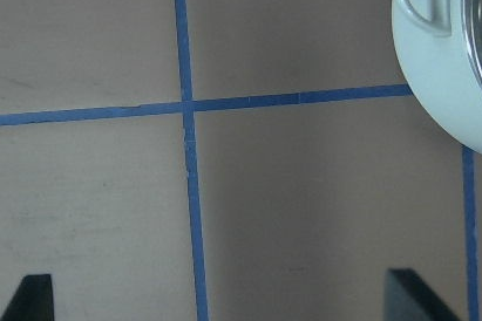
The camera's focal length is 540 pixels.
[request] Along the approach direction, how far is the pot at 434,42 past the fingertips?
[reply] 21.3 centimeters
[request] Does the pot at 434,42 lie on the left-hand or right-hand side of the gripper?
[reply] right
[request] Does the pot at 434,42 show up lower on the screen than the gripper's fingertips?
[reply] no
